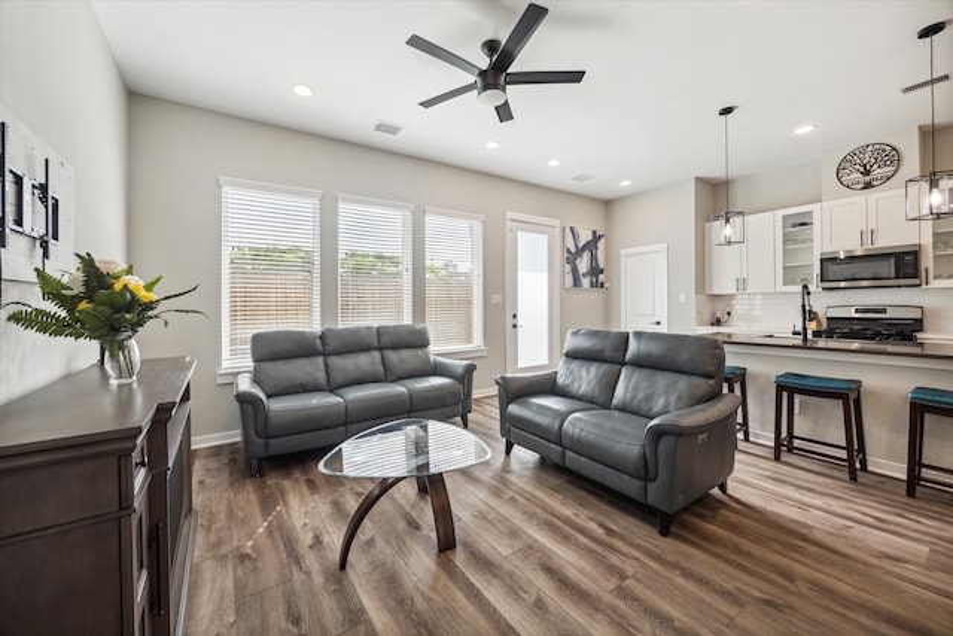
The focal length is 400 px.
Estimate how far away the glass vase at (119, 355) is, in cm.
164.7
